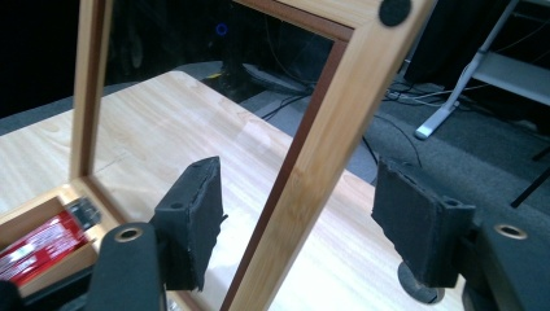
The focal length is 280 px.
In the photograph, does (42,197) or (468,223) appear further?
(42,197)

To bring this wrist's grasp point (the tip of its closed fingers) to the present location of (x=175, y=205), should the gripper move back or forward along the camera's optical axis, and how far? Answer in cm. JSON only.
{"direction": "back", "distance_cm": 4.1}

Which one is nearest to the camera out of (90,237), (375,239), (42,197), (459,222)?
(459,222)

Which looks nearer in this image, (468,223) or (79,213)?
(468,223)

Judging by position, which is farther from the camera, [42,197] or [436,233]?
[42,197]

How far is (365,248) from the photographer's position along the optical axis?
0.33 metres

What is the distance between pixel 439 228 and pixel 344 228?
292 millimetres

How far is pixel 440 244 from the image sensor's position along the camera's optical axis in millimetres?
67

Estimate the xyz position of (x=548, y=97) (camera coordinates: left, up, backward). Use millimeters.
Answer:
(-1292, 272, -1326)

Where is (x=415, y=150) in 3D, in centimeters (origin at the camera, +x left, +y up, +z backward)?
(-71.7, 2.2, -142.6)

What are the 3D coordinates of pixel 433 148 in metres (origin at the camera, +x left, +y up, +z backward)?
(-0.825, 0.036, -1.454)

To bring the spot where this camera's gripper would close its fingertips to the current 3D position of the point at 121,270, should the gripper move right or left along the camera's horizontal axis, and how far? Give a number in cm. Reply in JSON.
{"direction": "left", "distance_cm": 3.8}

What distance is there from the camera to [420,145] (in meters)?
1.46

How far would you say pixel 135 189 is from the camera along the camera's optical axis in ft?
0.74

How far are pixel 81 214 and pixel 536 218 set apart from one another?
1.60 metres

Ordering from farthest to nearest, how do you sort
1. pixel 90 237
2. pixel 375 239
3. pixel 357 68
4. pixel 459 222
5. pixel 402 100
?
pixel 402 100
pixel 375 239
pixel 90 237
pixel 357 68
pixel 459 222

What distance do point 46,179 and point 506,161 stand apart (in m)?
1.81

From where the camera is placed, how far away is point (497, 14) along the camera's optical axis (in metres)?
1.42

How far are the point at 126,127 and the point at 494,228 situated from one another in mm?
228

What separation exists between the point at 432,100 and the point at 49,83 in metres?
2.10

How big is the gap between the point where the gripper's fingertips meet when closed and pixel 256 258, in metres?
0.06

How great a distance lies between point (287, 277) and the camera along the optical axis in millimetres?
298

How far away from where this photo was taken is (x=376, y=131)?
59.58 inches

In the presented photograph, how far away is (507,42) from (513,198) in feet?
2.59

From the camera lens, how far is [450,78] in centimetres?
179.1

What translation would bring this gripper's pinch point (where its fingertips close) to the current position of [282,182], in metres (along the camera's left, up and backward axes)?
(0.005, -0.006, -0.018)

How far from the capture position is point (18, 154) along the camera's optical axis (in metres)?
0.39
